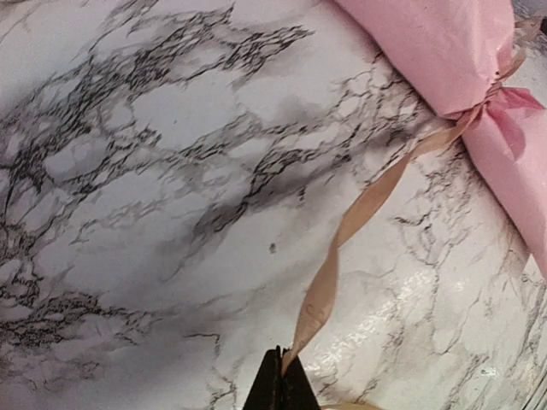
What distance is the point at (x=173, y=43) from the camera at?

0.146 m

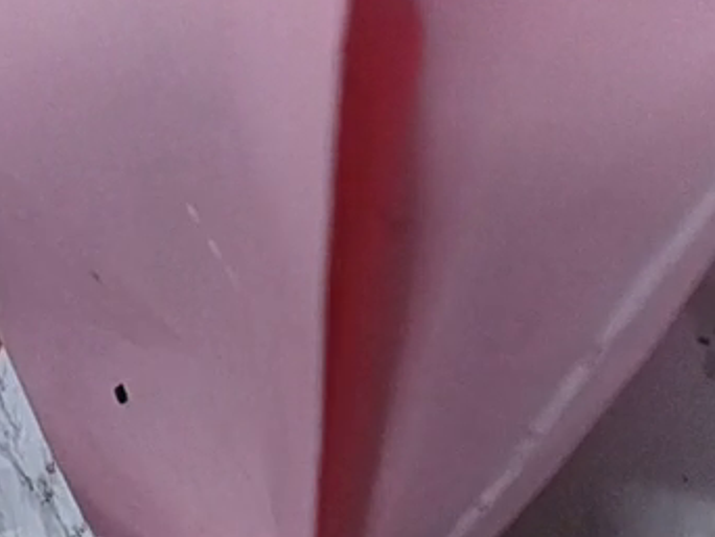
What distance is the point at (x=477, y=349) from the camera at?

0.090 m

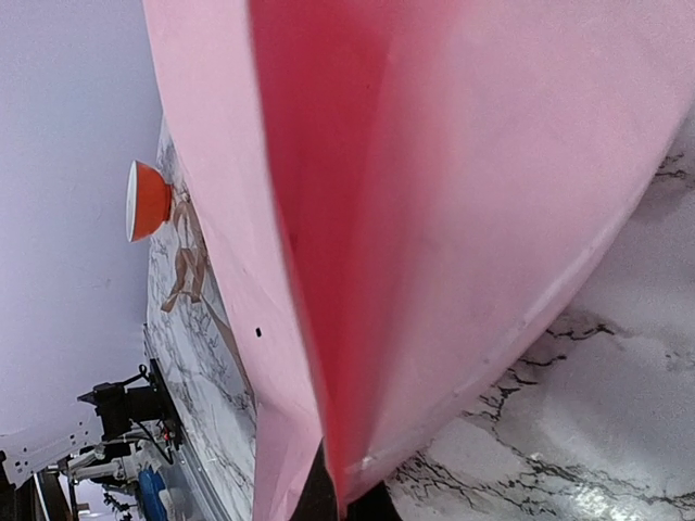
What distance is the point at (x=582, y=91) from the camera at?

0.081 m

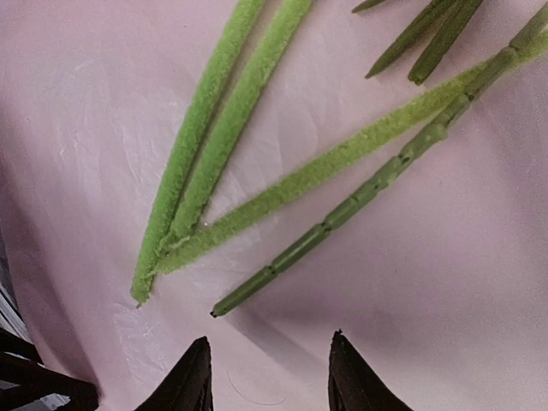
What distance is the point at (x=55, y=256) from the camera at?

0.126 m

